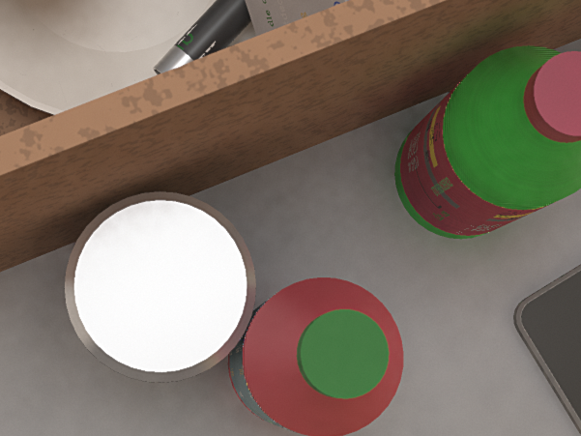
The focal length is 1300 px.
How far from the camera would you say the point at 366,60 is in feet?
1.496

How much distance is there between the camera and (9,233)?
502mm

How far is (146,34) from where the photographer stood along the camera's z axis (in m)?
0.616

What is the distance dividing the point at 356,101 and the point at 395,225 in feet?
0.326

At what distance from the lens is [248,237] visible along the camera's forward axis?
61.5 centimetres

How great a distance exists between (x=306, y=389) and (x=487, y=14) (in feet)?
0.486

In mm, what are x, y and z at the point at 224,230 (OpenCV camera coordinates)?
(-25, 5, 504)

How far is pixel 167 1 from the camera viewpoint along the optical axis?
0.619 meters

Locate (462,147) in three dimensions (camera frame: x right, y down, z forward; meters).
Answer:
(0.066, -0.027, 0.501)

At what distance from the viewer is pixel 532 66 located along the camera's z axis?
48.3 cm

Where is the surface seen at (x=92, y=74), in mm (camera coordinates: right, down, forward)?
(-92, -67, 604)

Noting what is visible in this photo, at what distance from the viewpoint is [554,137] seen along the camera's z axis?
46.1 cm

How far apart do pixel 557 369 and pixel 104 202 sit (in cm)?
23.2

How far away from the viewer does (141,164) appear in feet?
1.556

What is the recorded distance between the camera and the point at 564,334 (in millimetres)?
617

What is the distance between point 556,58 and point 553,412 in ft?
0.732
